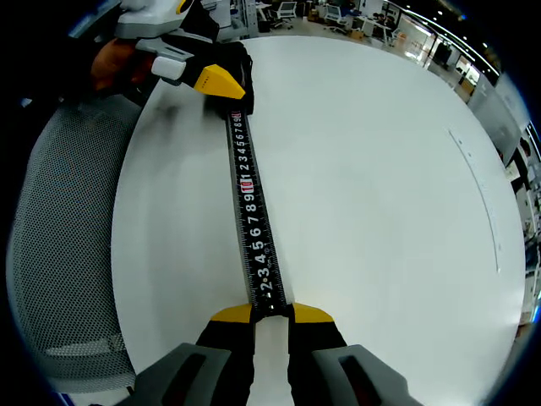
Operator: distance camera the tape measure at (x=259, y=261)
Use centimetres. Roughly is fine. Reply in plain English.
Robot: The z-distance from the camera to the tape measure at (x=259, y=261) is 12 cm.
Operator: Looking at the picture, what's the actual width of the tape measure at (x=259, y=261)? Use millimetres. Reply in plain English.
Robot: The real width of the tape measure at (x=259, y=261) is roughly 23 mm.
